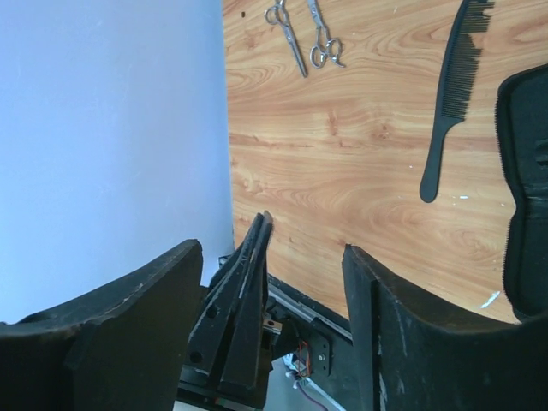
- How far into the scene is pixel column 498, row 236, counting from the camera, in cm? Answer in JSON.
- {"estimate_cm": 34.2}
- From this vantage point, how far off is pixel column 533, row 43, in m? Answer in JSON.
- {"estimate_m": 0.295}
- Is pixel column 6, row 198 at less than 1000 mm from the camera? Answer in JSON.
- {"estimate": true}
